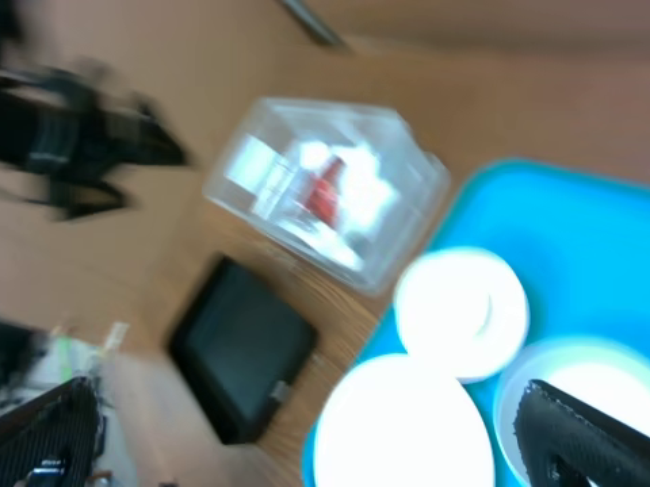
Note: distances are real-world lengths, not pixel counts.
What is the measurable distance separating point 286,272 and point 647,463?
0.600 meters

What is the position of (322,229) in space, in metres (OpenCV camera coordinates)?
(-0.003, -0.019, 0.572)

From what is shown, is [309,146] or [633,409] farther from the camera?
[309,146]

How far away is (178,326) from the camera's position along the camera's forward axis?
729 mm

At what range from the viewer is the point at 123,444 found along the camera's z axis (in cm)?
72.0

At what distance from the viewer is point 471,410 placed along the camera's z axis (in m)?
0.387

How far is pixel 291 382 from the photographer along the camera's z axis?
54.4cm

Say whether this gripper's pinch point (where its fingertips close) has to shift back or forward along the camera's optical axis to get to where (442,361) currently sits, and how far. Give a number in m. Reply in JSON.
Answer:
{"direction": "forward", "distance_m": 0.297}

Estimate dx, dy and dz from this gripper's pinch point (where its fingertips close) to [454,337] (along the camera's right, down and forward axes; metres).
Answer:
(0.113, 0.045, 0.280)

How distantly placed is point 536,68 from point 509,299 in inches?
12.35

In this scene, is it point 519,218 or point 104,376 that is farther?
point 104,376

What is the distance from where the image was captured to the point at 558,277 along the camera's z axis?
0.408m

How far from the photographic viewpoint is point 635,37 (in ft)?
1.446

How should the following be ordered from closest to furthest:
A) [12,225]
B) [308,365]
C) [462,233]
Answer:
[462,233], [308,365], [12,225]

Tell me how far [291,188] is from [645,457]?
66.7 centimetres

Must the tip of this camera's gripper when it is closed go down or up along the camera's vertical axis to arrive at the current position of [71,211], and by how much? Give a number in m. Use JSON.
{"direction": "up", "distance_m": 0.064}

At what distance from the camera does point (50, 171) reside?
33.8 cm

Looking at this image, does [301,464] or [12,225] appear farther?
[12,225]

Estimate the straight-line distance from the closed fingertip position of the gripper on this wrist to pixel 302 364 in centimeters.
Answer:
47.0

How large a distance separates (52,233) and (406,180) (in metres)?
0.718

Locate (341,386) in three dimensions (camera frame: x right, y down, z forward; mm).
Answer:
(18, 156, 481)

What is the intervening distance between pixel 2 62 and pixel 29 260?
2.228 ft

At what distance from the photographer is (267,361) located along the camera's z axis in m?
0.594

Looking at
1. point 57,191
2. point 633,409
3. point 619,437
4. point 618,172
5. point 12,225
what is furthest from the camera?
point 12,225

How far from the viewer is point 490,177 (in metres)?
0.498

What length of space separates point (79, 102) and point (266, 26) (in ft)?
2.302

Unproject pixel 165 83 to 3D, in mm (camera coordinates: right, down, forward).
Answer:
(-323, -326, 873)
